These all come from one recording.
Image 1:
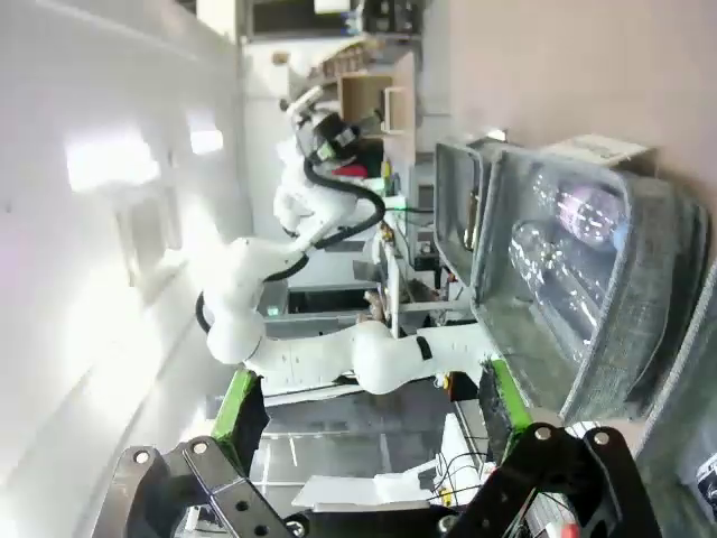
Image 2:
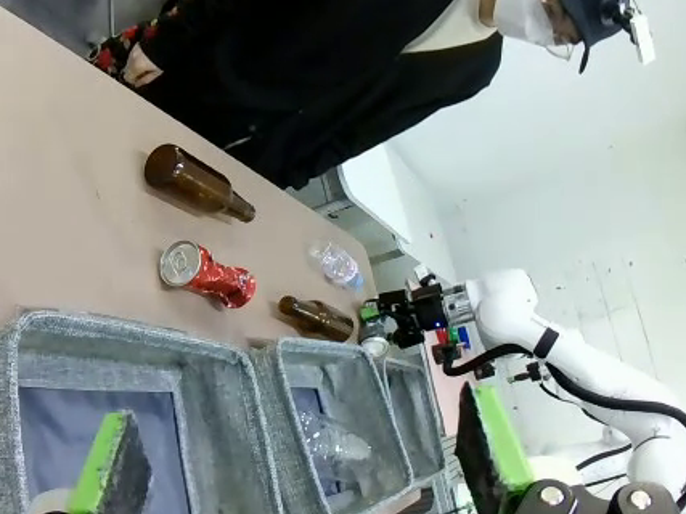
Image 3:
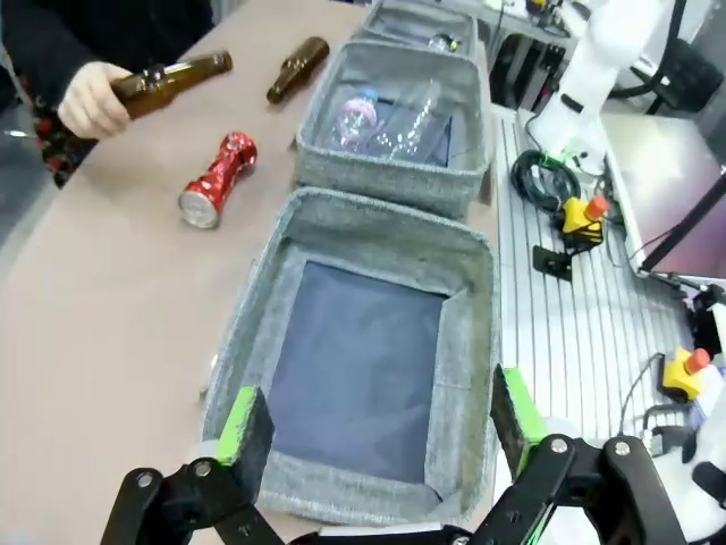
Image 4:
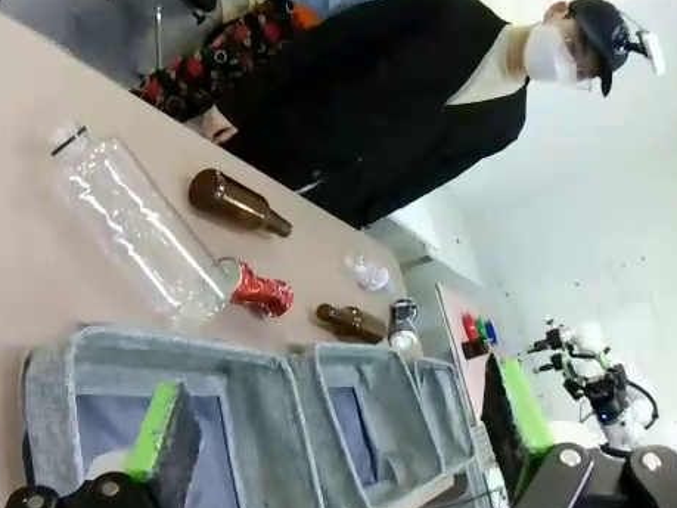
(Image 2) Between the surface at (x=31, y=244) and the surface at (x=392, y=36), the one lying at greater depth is the surface at (x=392, y=36).
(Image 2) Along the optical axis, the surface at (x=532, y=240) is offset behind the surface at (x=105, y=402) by 3084 mm.
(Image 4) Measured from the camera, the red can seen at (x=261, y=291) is 642 mm away.
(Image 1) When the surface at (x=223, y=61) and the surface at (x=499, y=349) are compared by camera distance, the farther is the surface at (x=223, y=61).
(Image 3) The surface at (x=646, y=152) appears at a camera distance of 866 mm.
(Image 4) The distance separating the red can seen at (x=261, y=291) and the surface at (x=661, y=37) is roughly 3171 mm.
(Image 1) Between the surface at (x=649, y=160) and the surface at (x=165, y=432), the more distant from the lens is the surface at (x=165, y=432).
